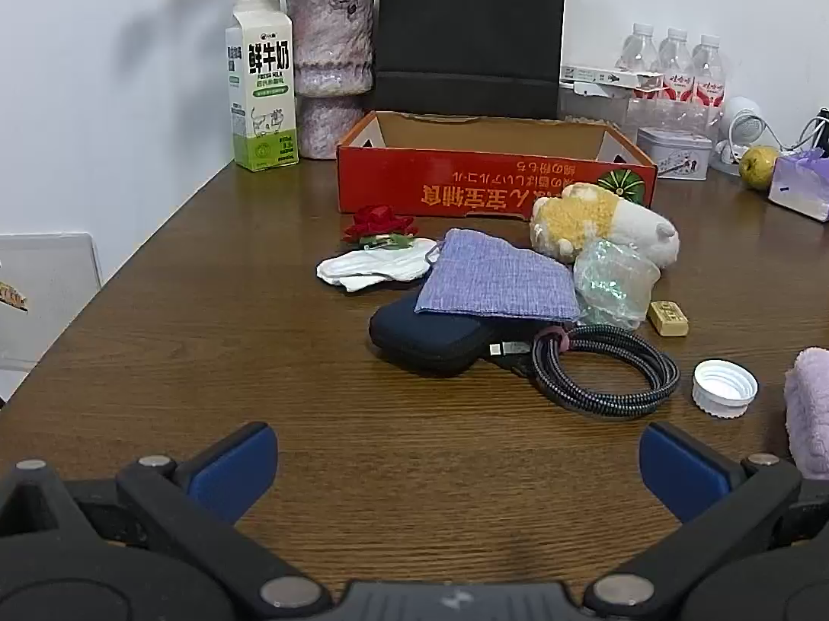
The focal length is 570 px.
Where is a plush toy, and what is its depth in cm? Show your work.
Location: (586, 214)
Endpoints: (530, 220), (675, 228)
Span in the image = √((675 - 530)² + (228 - 220)²) = 145 px
Actual span ≈ 12.5 cm
Distance from the camera = focal length × actual span / span in the image = 570 × 12.5 / 145 = 49.1 cm
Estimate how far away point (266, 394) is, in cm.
31.0
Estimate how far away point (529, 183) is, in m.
0.557
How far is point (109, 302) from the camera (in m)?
0.393
